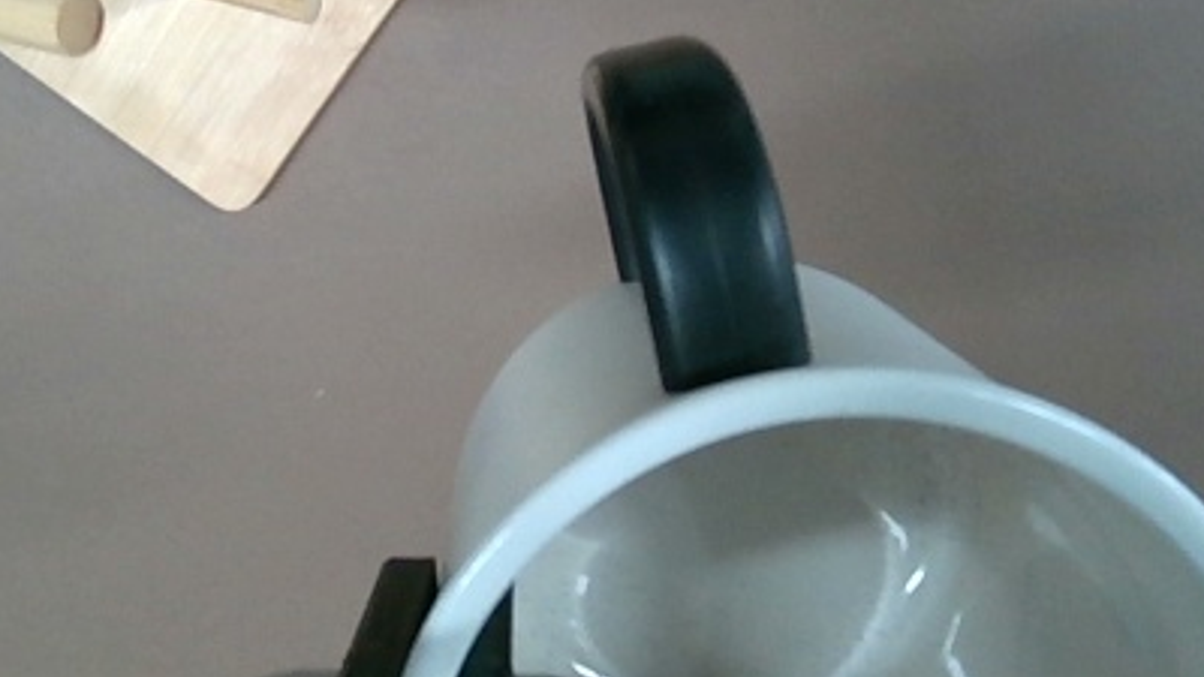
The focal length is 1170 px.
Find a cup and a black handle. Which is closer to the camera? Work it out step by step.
Cup: at (754, 506), depth ≈ 18.4 cm
Black handle: at (693, 206), depth ≈ 11.6 cm
Comparison: 11.6 < 18.4
Answer: black handle
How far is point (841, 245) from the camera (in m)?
0.51
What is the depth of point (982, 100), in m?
0.49
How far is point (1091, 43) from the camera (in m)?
0.48
